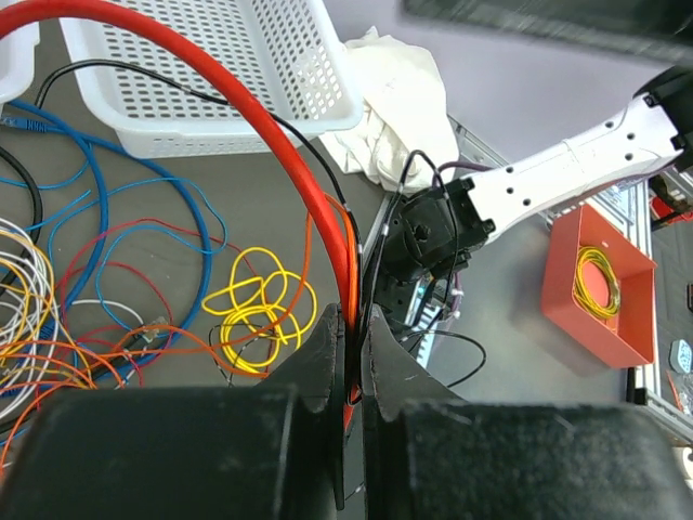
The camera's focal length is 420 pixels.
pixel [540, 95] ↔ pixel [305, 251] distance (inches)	17.9
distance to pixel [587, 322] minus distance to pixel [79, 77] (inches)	11.8
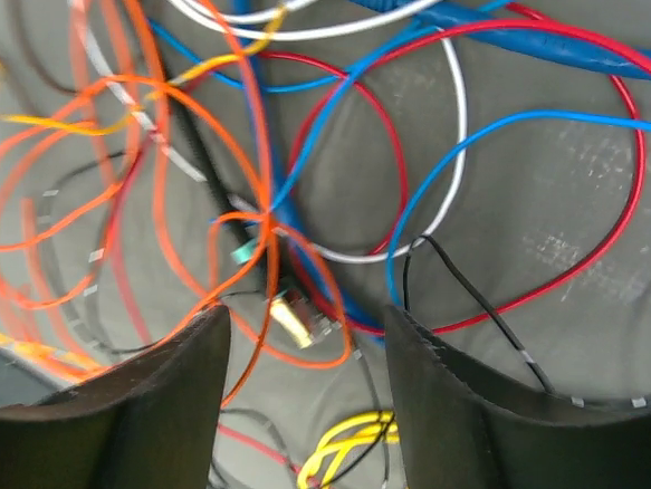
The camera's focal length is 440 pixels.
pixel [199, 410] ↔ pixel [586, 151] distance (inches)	4.8
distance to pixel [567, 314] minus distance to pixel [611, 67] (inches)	1.1
